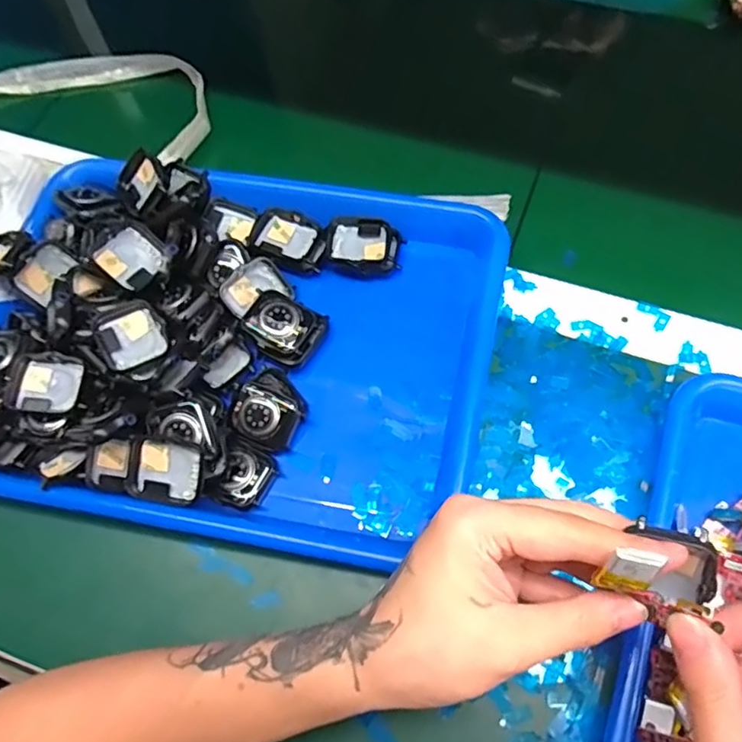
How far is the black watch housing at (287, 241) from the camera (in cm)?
41.0
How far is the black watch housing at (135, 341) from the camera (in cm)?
35.2
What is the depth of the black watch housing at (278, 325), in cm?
37.9
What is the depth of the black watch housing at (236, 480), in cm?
35.2
